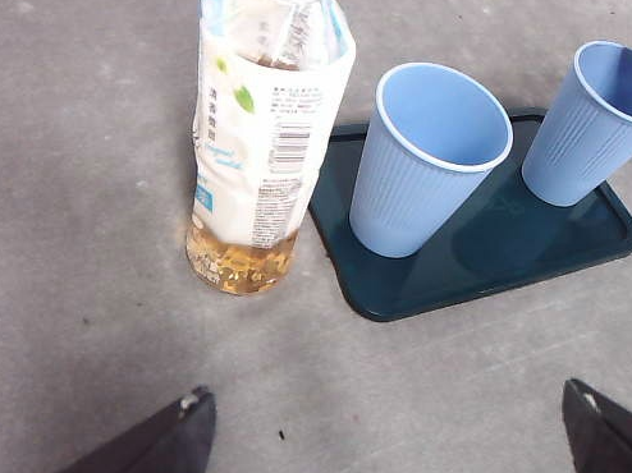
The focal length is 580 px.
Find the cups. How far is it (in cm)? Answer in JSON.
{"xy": [425, 156], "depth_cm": 30.2}
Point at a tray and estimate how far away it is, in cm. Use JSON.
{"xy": [536, 253], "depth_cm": 43.9}
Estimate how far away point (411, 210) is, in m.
0.342
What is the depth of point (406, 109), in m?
0.359
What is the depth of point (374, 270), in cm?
38.3
